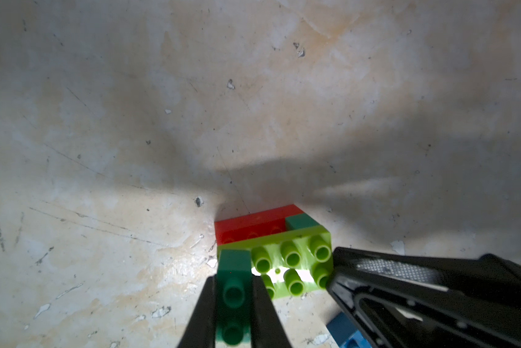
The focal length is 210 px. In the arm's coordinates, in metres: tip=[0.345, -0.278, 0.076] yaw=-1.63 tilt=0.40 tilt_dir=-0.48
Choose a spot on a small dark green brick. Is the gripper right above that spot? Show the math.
Small dark green brick: at (232, 295)
Going straight down, the gripper lands at: (227, 248)
Error right in the picture ~ -0.004 m
Error up in the picture ~ 0.007 m (measured parallel to the ground, though from here the point appears below the landing spot)
Picture right, in the arm's axes = (cos(yaw), sin(yaw)) = (cos(-1.63), sin(-1.63)) = (-0.059, -0.998)
Picture up, in the arm's axes = (-sin(yaw), cos(yaw)) = (0.998, -0.059)
Move = error right * picture right + error up * picture up = -0.004 * (-0.059, -0.998) + 0.007 * (0.998, -0.059) = (0.007, 0.004) m
Goal = tip + move = (0.345, -0.278) + (0.007, 0.004) = (0.352, -0.274) m
Distance to move = sqrt(0.007**2 + 0.004**2) = 0.008 m
Lined up (within 0.02 m)? 0.008 < 0.02, so yes
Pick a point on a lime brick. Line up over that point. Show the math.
Lime brick: at (290, 261)
Going straight down, the gripper lands at: (227, 248)
Error right in the picture ~ 0.031 m
Error up in the picture ~ 0.002 m
Picture right, in the arm's axes = (cos(yaw), sin(yaw)) = (cos(-1.63), sin(-1.63)) = (-0.059, -0.998)
Picture up, in the arm's axes = (-sin(yaw), cos(yaw)) = (0.998, -0.059)
Move = error right * picture right + error up * picture up = 0.031 * (-0.059, -0.998) + 0.002 * (0.998, -0.059) = (0.000, -0.031) m
Goal = tip + move = (0.345, -0.278) + (0.000, -0.031) = (0.345, -0.309) m
Distance to move = sqrt(0.000**2 + (-0.031)**2) = 0.031 m
Lined up before moving (within 0.02 m)? 0.031 >= 0.02, so no
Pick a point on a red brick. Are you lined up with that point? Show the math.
Red brick: at (255, 222)
Going straight down, the gripper lands at: (227, 248)
Error right in the picture ~ 0.019 m
Error up in the picture ~ 0.012 m
Picture right, in the arm's axes = (cos(yaw), sin(yaw)) = (cos(-1.63), sin(-1.63)) = (-0.059, -0.998)
Picture up, in the arm's axes = (-sin(yaw), cos(yaw)) = (0.998, -0.059)
Move = error right * picture right + error up * picture up = 0.019 * (-0.059, -0.998) + 0.012 * (0.998, -0.059) = (0.011, -0.020) m
Goal = tip + move = (0.345, -0.278) + (0.011, -0.020) = (0.356, -0.298) m
Distance to move = sqrt(0.011**2 + (-0.020)**2) = 0.023 m
Lined up (within 0.02 m)? 0.023 >= 0.02, so no
